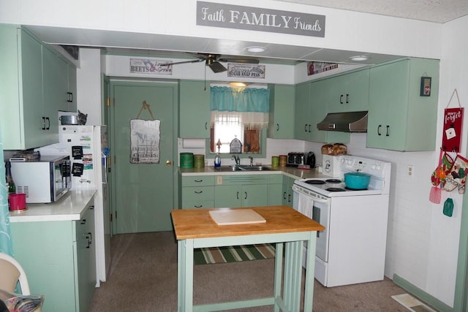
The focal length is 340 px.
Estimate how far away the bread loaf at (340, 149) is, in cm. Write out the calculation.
Opposite edges: (333, 149), (347, 149)
True span ≈ 18.2 cm
Apparent span = 347 − 333 = 14 px
Distance from the camera = focal length × true span ÷ apparent span = 340 × 18.2 ÷ 14 = 442.0 cm
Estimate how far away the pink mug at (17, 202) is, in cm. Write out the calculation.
Opposite edges: (8, 202), (26, 202)
True span ≈ 13.0 cm
Apparent span = 26 − 8 = 18 px
Distance from the camera = focal length × true span ÷ apparent span = 340 × 13.0 ÷ 18 = 245.6 cm
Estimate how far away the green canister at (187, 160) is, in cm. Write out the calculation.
Opposite edges: (186, 152), (186, 168)
True span ≈ 23.9 cm
Apparent span = 168 − 152 = 16 px
Distance from the camera = focal length × true span ÷ apparent span = 340 × 23.9 ÷ 16 = 507.9 cm
